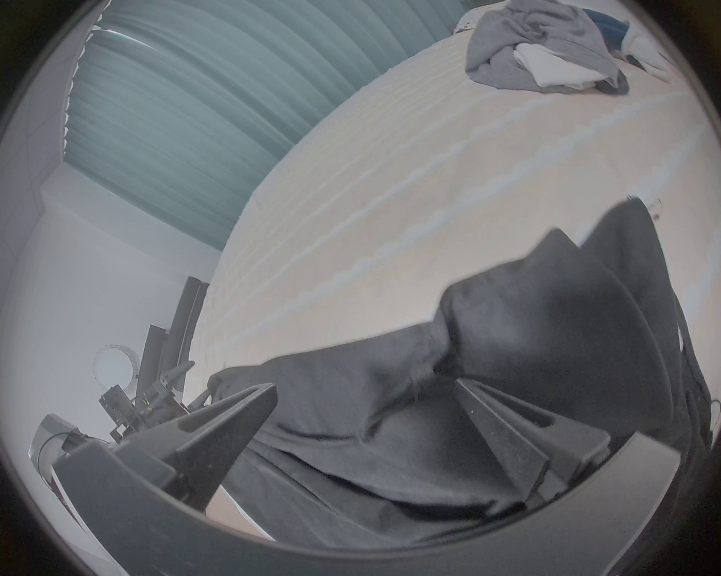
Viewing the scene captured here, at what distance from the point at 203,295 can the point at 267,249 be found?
209.5cm

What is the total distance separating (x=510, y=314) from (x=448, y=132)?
220mm

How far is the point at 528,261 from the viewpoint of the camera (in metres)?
0.088

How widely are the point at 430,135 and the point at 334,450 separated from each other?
13.16 inches

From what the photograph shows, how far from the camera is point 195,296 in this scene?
1.736 m

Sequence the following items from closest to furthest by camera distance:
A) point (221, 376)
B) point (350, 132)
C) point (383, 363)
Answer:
point (383, 363) → point (221, 376) → point (350, 132)

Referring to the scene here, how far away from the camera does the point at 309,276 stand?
0.234m

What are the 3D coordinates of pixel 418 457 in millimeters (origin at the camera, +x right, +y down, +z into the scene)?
(31, 90, 81)

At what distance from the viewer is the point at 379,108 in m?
0.359

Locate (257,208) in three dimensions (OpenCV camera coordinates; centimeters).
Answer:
(-43.0, -33.6, 72.4)

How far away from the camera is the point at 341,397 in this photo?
5.04 inches

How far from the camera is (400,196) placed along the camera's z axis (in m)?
0.188

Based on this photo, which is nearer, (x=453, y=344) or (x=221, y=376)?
(x=453, y=344)

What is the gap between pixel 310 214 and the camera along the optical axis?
313 mm

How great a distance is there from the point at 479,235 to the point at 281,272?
27.0 cm

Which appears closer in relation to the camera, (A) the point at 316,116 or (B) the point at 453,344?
(B) the point at 453,344

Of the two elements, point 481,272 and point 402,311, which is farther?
point 402,311

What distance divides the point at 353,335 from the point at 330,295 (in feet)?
0.183

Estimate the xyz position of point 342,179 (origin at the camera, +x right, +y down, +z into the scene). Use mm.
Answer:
(-28, -176, 290)

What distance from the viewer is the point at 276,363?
0.625ft

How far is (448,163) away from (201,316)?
94.1 centimetres

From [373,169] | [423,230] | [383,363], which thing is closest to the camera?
[383,363]

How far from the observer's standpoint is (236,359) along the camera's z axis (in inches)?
11.75
